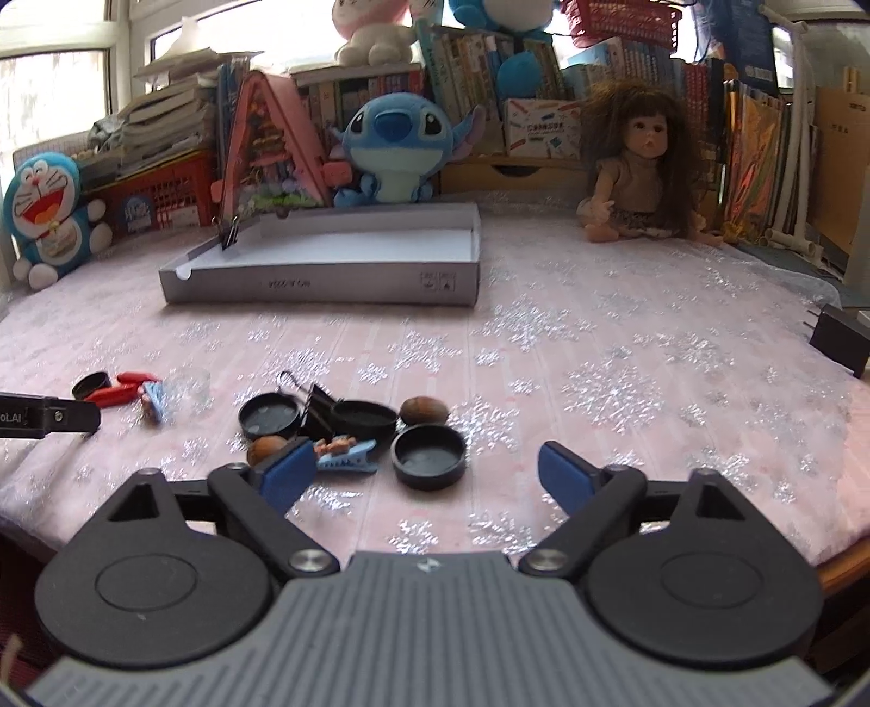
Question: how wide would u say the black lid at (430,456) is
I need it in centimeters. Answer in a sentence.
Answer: Measured across, the black lid at (430,456) comes to 3.3 cm.

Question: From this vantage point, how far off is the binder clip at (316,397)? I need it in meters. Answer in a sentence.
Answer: Looking through the camera, the binder clip at (316,397) is about 0.196 m away.

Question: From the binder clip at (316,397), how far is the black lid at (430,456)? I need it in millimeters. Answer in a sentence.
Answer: The estimated distance from the black lid at (430,456) to the binder clip at (316,397) is 64 mm.

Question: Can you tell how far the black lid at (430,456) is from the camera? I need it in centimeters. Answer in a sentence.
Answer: The camera is separated from the black lid at (430,456) by 17.9 cm.

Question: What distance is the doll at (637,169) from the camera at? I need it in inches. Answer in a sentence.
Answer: From the viewpoint of this photo, the doll at (637,169) is 18.2 in away.

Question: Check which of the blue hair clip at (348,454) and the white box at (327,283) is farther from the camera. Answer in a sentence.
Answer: Of the blue hair clip at (348,454) and the white box at (327,283), the one sitting further away is the white box.

